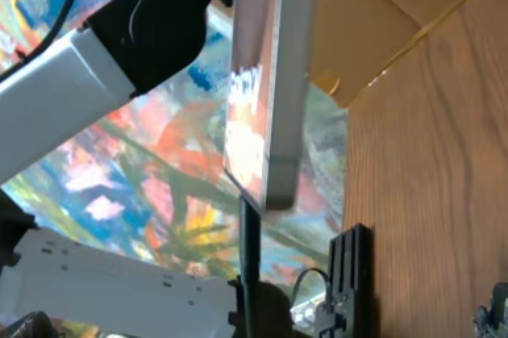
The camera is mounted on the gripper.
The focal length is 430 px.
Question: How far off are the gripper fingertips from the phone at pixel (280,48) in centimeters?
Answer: 6.4 centimeters

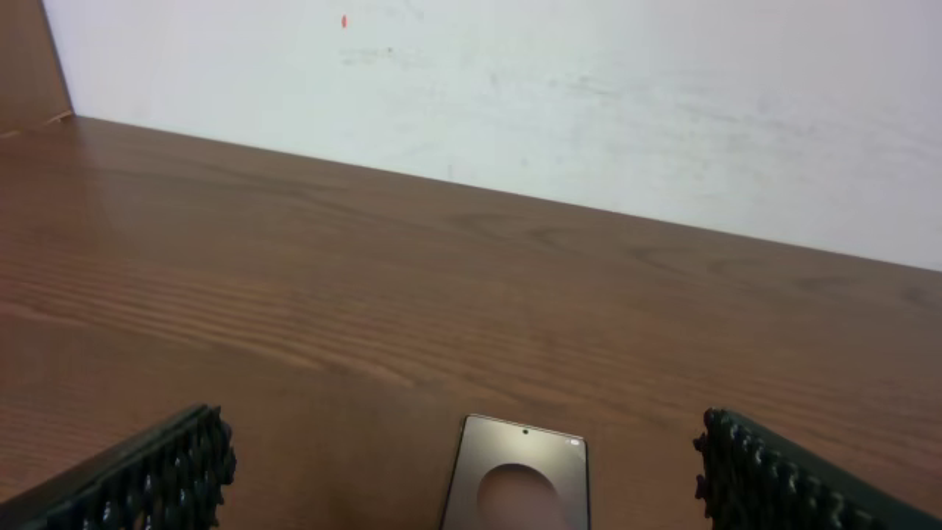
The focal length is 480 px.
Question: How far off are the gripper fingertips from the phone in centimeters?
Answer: 19.5 centimeters

